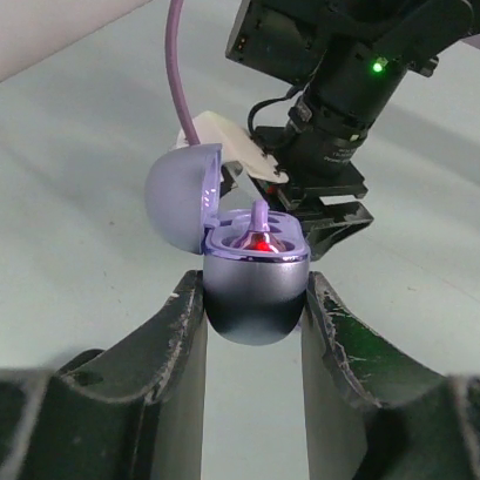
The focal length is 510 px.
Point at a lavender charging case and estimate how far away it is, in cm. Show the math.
Pixel: (254, 279)
Endpoints: (181, 148), (289, 332)
Size in the image = sqrt((289 - 181)**2 + (332 - 148)**2) = 213 px
Real size ~ 5.4 cm
Distance from the camera = focal length * real size / size in the image = 510 * 5.4 / 213 = 12.9 cm
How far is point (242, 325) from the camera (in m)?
0.125
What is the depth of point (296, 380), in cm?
41.8
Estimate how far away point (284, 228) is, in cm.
13.2
